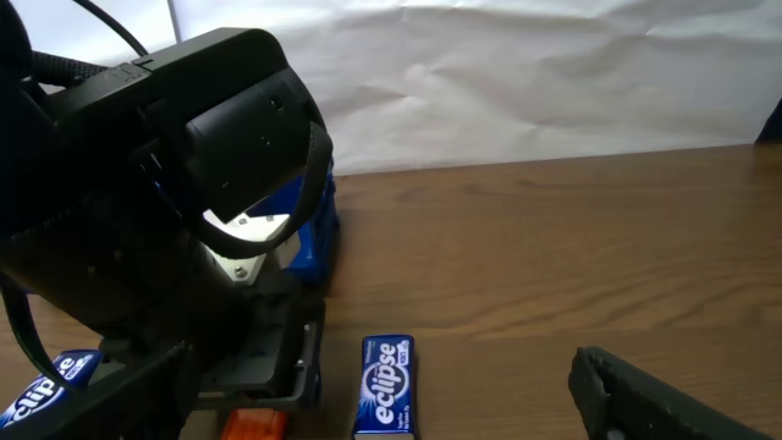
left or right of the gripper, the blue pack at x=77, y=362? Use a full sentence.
The lateral correction needed for the blue pack at x=77, y=362 is to the left.

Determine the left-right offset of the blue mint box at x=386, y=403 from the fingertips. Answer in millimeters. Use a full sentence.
The lateral offset of the blue mint box at x=386, y=403 from the gripper fingertips is 3 millimetres to the left.

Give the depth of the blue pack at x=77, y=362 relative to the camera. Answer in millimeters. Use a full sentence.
The range from the camera to the blue pack at x=77, y=362 is 302 millimetres.

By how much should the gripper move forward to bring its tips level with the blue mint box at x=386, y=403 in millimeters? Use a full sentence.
Depth-wise, along the approach, the blue mint box at x=386, y=403 lies in front of the fingers by 95 millimetres.

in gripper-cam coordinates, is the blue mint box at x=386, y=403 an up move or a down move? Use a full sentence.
In the wrist camera image, pointing straight at the blue mint box at x=386, y=403 requires the gripper to move down.

